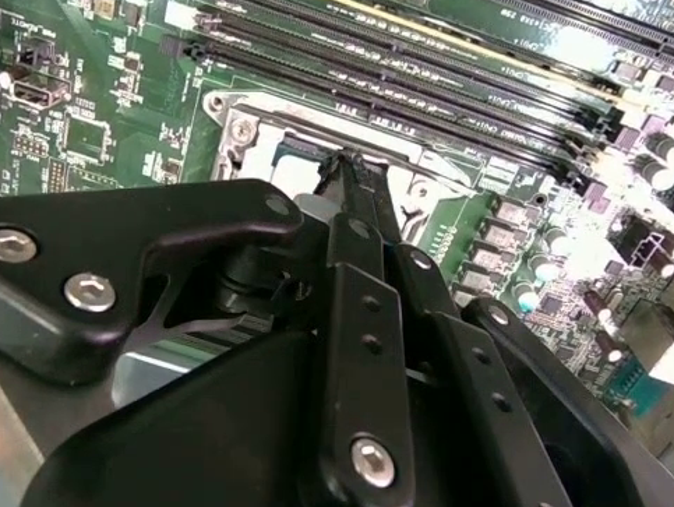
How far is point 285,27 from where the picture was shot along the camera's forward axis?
183 mm

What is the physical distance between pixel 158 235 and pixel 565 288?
7.53 inches

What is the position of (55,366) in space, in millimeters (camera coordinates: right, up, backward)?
(-36, -14, -69)

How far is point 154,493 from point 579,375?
0.23m

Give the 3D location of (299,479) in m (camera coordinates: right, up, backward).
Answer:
(-0.005, -0.027, -0.067)

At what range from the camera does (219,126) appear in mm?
204

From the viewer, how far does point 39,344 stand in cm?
6.7

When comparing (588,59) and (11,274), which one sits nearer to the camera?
(11,274)

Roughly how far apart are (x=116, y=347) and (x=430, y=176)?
0.518 feet

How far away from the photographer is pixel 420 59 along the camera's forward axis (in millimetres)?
187

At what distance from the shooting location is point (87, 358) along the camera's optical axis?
0.07 m

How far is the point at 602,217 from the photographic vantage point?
217mm

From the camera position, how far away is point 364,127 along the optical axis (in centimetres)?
20.1

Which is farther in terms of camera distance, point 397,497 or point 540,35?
point 540,35

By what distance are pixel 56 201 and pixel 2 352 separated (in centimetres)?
2.5

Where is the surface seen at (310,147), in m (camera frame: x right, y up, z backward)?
(-0.010, 0.039, -0.202)

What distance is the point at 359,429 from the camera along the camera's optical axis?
0.07 metres

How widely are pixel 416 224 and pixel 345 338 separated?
5.47 inches

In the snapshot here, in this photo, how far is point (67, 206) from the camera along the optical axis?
0.274ft

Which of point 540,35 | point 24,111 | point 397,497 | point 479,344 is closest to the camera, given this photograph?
point 397,497

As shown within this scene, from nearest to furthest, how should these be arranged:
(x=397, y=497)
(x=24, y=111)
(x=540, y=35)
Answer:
(x=397, y=497), (x=540, y=35), (x=24, y=111)

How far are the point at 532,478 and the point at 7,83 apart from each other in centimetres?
20.1

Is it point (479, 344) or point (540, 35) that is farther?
point (540, 35)
